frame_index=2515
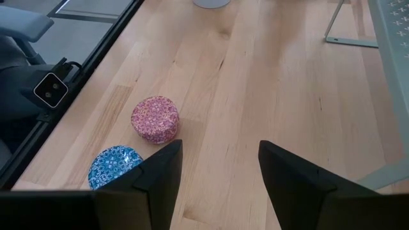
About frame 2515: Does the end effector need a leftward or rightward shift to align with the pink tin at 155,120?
left

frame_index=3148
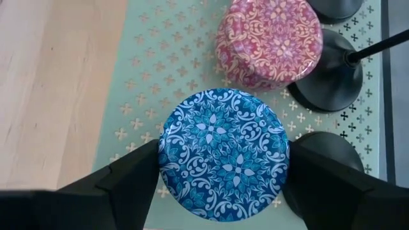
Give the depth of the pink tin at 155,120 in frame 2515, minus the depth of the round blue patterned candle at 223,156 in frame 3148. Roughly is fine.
18 cm

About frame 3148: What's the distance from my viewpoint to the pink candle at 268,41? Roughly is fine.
approx. 11 cm

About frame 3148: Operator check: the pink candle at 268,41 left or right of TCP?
right

